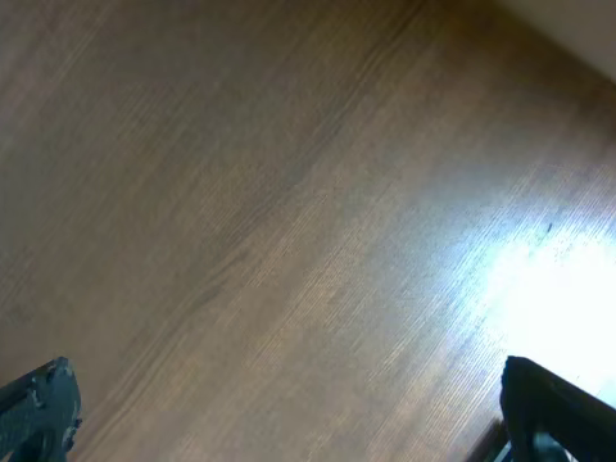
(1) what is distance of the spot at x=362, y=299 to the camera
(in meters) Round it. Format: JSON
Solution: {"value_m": 0.44}
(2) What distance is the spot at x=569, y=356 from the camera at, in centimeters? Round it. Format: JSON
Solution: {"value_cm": 45}
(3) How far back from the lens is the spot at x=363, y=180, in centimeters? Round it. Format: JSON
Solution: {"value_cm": 44}
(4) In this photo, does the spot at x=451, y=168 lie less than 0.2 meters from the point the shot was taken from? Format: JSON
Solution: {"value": false}
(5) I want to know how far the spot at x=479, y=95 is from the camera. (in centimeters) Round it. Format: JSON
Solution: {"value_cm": 45}
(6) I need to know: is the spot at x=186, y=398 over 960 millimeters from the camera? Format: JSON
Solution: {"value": false}
